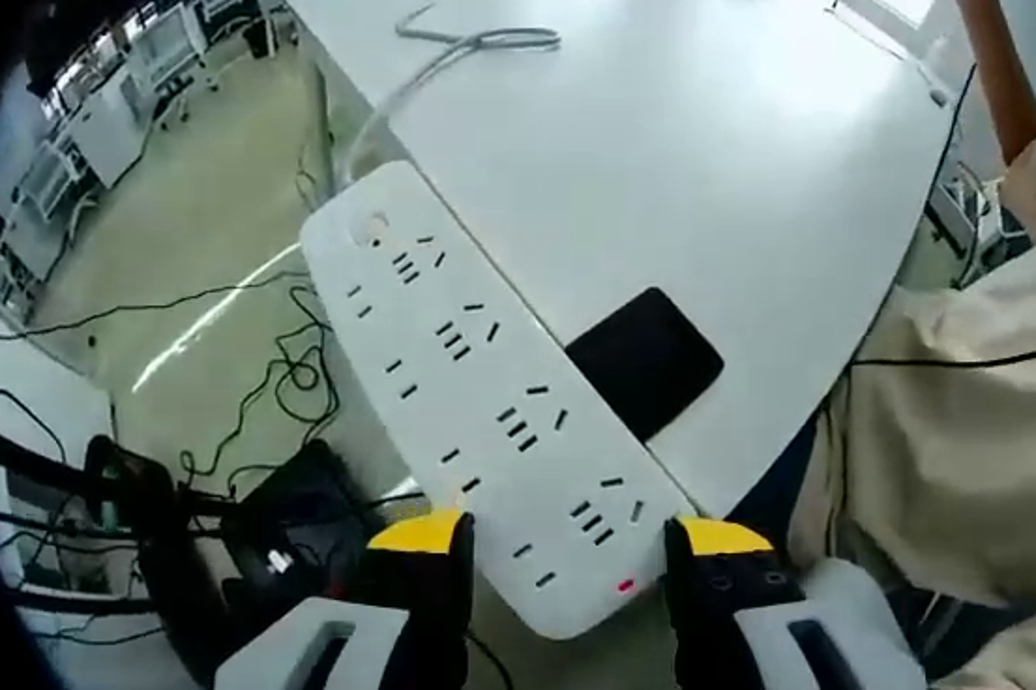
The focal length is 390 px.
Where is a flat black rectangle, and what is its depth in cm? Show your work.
Position in the image: (645, 359)
Opposite edges: (611, 316), (687, 407)
Size in the image = √((687 − 611)² + (407 − 316)²) = 119 px
True size ≈ 5.0 cm
Distance = focal length × true size ÷ size in the image = 390 × 5.0 ÷ 119 = 16.4 cm
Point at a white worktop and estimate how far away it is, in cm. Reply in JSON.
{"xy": [724, 130], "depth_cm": 24.3}
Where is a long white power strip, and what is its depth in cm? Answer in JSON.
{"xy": [480, 392], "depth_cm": 13.9}
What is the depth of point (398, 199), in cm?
17.4
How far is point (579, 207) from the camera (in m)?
0.20
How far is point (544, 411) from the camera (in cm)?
13.7
